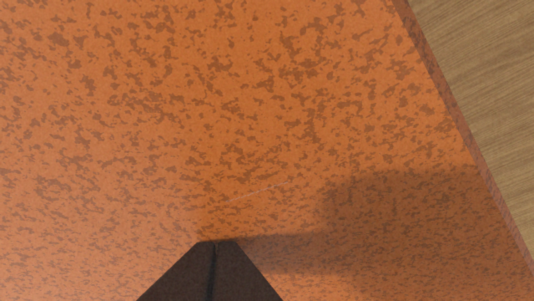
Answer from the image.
Query: fingertips to the spot at (456, 271), full move in tool frame pls
(in centimeters) Digits only. Count right and up and forward as positive.
Result: +6.5, -1.0, +0.6
Query: tcp to the spot at (476, 283) along the approach axis, how far
(in centimeters) Digits only.
Result: 0.8
Query: What's the left-right separation from the fingertips to the spot at (476, 283)? (in centimeters) Digits only. Count right as positive.
Result: +7.3
Query: L/R offset to the spot at (68, 289) from the tips? (in centimeters) Digits only. Positive means right.
Result: -4.2
